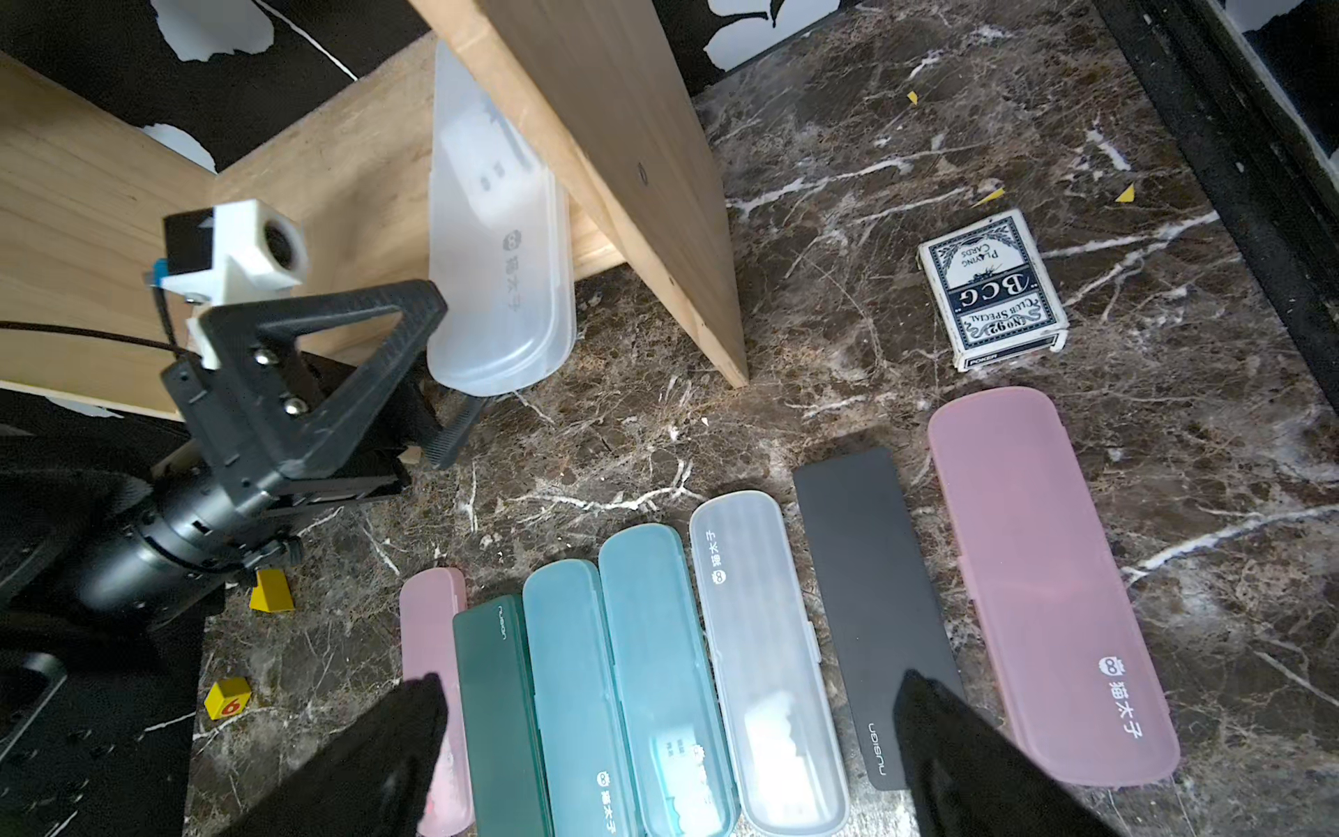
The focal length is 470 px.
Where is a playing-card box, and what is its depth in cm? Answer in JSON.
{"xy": [1001, 312], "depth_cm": 32.5}
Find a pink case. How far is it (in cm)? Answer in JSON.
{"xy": [1085, 704], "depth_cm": 27.0}
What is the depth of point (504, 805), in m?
0.393
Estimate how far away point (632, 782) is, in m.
0.365
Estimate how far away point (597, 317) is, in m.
0.484
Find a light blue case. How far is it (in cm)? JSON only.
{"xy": [662, 675], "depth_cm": 37.3}
